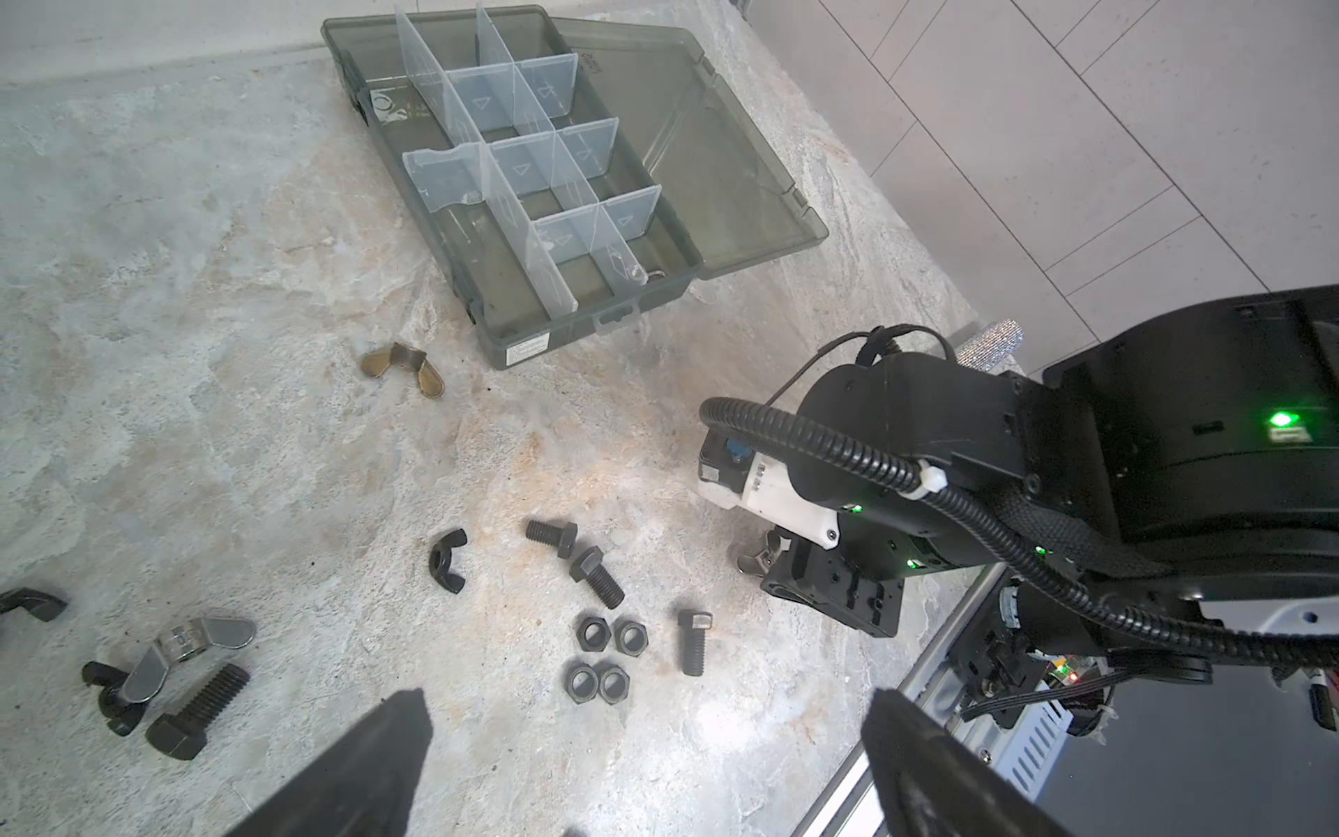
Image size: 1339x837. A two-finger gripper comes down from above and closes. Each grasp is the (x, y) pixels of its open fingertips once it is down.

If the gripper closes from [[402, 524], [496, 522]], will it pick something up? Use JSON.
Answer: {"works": false, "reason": "slips"}

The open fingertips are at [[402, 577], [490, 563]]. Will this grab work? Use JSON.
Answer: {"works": true}

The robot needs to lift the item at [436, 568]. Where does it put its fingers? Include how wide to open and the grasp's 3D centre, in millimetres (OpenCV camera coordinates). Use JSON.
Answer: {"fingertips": [[415, 563], [480, 566]], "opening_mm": 40, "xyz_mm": [-132, 74, 312]}

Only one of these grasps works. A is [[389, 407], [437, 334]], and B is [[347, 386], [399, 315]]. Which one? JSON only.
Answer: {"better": "A", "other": "slips"}

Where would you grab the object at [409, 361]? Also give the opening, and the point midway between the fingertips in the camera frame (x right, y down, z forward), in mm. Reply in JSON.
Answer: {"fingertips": [[398, 386], [418, 343]], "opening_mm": 35, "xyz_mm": [-176, -56, 346]}

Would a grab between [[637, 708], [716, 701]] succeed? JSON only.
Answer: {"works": false, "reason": "misses"}

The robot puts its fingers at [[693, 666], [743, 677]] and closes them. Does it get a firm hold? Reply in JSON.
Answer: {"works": false, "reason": "finger_hits_object"}

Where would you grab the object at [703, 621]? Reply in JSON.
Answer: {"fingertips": [[663, 636], [713, 645]]}

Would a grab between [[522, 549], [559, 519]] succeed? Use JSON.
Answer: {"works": false, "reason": "slips"}

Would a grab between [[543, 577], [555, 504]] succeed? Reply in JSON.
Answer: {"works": true}

